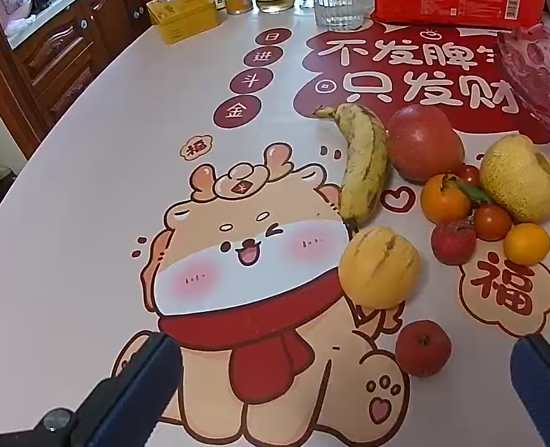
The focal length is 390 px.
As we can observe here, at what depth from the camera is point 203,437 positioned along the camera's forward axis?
0.738ft

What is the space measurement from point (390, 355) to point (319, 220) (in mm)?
125

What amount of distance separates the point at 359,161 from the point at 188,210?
0.516 feet

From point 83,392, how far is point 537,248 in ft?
1.171

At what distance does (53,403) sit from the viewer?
254mm

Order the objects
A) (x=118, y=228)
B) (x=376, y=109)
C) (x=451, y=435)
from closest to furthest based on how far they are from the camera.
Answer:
(x=451, y=435) → (x=118, y=228) → (x=376, y=109)

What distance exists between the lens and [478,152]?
13.25 inches

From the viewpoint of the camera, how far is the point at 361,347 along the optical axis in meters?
0.245

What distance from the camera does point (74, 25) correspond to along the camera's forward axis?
1315 mm

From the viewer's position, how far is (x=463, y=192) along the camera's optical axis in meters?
0.268

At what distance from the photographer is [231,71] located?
508 mm

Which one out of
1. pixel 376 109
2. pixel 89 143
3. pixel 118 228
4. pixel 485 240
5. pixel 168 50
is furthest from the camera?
pixel 168 50

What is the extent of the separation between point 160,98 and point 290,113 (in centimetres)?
19.6

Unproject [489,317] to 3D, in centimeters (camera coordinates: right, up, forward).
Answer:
(14.6, -6.6, 23.6)

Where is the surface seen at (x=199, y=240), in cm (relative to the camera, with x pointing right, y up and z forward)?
(-6.4, -1.4, 32.8)

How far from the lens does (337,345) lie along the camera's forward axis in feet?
0.816

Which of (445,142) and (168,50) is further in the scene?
(168,50)

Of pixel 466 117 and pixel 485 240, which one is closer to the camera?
pixel 485 240

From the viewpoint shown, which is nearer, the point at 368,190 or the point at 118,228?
the point at 368,190

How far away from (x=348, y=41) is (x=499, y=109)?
0.808ft

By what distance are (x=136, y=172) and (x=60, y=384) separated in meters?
0.230

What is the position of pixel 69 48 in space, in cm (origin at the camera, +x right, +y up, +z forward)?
(-85.9, 68.6, 131.5)

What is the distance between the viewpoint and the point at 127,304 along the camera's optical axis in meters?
0.300
